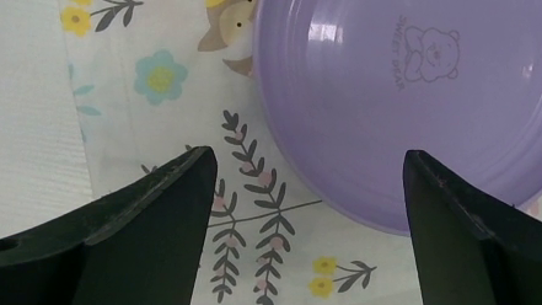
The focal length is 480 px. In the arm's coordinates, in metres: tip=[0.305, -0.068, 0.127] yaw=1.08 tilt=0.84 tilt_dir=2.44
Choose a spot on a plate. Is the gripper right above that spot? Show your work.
Plate: pixel (430, 36)
Going straight down, the gripper lands at: (272, 126)
Error right in the image: about 0.090 m
Error up in the image: about 0.047 m
Image right, in the arm's axes = (cos(yaw), sin(yaw)) = (cos(1.08), sin(1.08)) = (0.471, 0.882)
Image up, in the arm's axes = (-sin(yaw), cos(yaw)) = (-0.882, 0.471)
Move = error right * image right + error up * image up = 0.090 * (0.471, 0.882) + 0.047 * (-0.882, 0.471) = (0.001, 0.102) m
New position = tip + move = (0.305, -0.068) + (0.001, 0.102) = (0.306, 0.034) m
Length of the move = sqrt(0.001^2 + 0.102^2) = 0.102 m
Lined up (within 0.02 m)? 0.102 >= 0.02, so no
